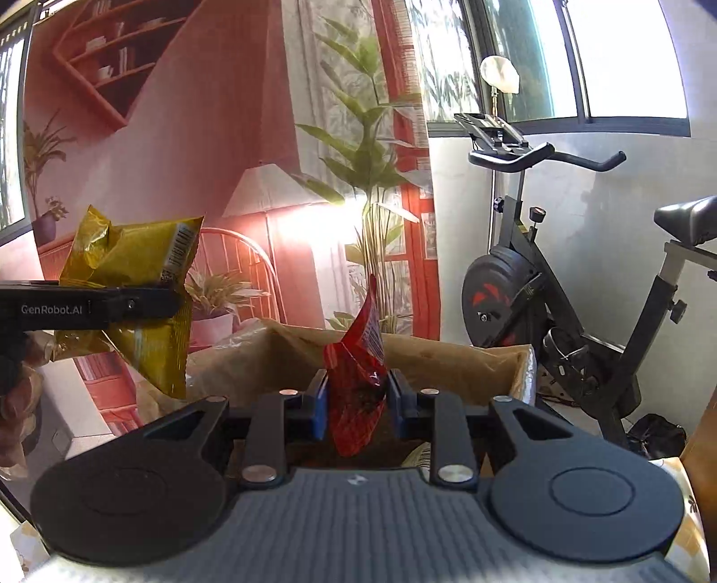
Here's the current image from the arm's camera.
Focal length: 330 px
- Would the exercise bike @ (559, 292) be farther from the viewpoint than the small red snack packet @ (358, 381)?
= Yes.
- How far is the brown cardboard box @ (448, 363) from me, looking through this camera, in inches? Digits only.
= 11.0
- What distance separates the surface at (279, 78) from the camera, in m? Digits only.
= 0.730
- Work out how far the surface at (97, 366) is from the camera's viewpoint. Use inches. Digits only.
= 31.6
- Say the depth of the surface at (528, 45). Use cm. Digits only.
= 105.9
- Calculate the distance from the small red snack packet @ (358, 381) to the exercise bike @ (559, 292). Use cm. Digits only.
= 94.8
